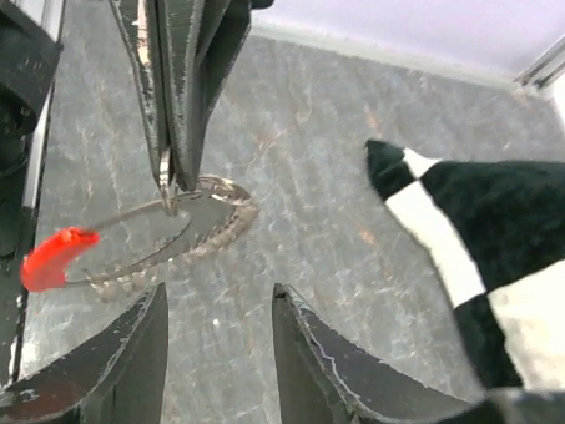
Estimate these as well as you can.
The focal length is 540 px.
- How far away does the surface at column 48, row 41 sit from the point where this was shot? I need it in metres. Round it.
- 0.38m
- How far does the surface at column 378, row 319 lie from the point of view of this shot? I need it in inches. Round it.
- 21in
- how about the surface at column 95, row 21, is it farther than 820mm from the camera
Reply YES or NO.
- NO
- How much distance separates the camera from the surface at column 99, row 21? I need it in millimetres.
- 586mm
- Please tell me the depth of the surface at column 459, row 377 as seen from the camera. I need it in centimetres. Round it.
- 55cm
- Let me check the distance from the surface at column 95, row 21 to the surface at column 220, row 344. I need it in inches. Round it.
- 15in
